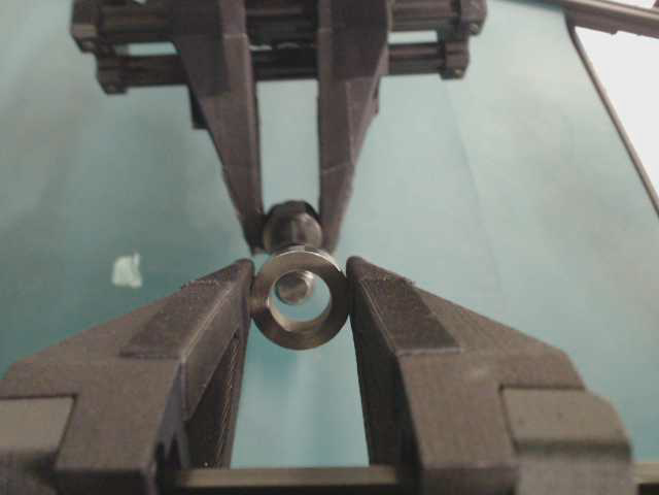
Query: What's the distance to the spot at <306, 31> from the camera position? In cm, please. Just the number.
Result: 18.4
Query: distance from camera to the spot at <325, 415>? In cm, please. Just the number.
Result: 24.3
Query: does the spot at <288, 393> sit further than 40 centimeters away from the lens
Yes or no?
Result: no
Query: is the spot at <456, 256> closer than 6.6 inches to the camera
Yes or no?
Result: no
